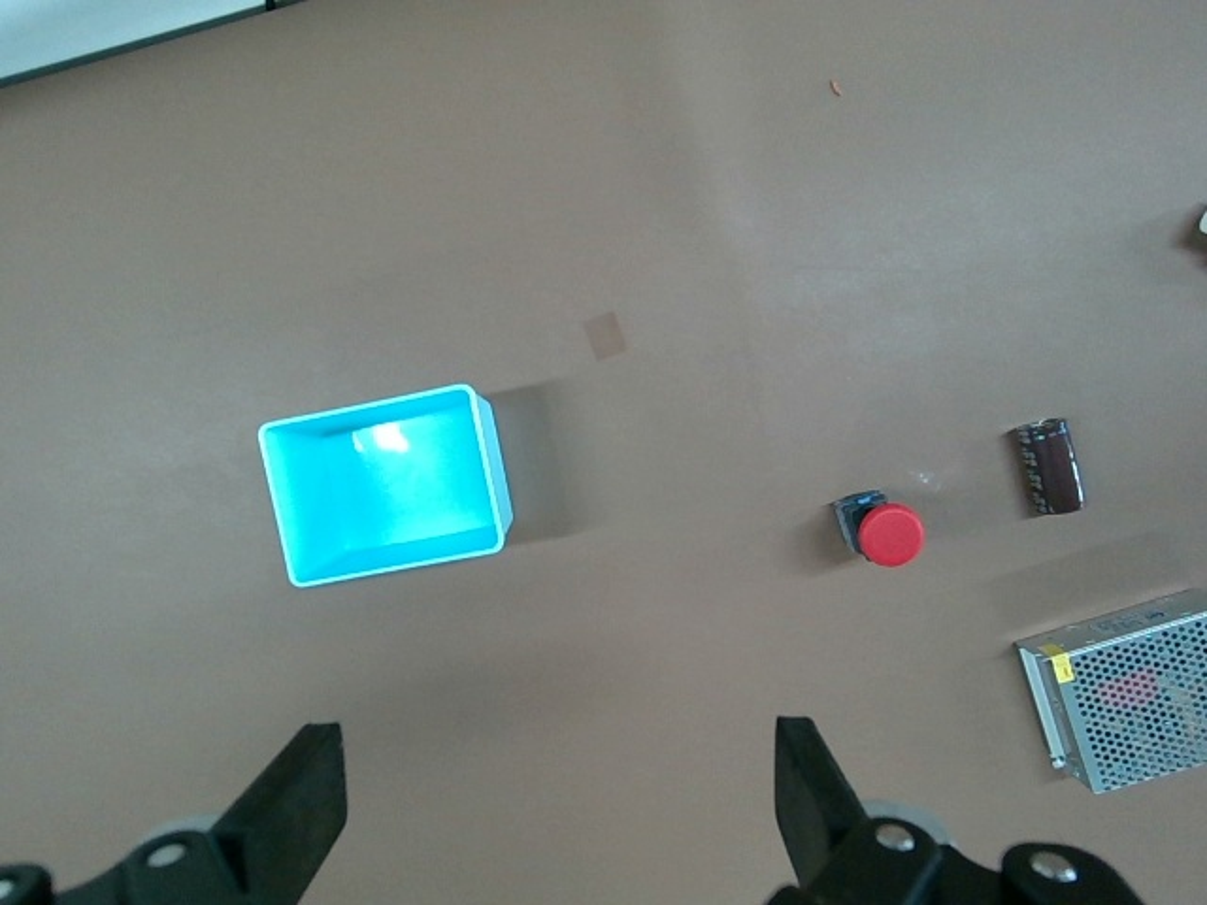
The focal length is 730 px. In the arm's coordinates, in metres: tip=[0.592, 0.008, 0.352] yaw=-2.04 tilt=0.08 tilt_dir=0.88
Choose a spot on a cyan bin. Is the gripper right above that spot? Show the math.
Cyan bin: at (387, 483)
Going straight down, the gripper lands at: (633, 511)
Error right in the image: about -0.178 m
Error up in the image: about 0.023 m
Image right, in the arm's axes = (cos(yaw), sin(yaw)) = (cos(-2.04), sin(-2.04)) = (-0.452, -0.892)
Image up, in the arm's axes = (-sin(yaw), cos(yaw)) = (0.892, -0.452)
Move = error right * image right + error up * image up = -0.178 * (-0.452, -0.892) + 0.023 * (0.892, -0.452) = (0.101, 0.148) m
New position = tip + move = (0.592, 0.008) + (0.101, 0.148) = (0.693, 0.156) m
Distance to move = sqrt(0.101^2 + 0.148^2) = 0.179 m
Lined up (within 0.02 m)? 0.179 >= 0.02, so no
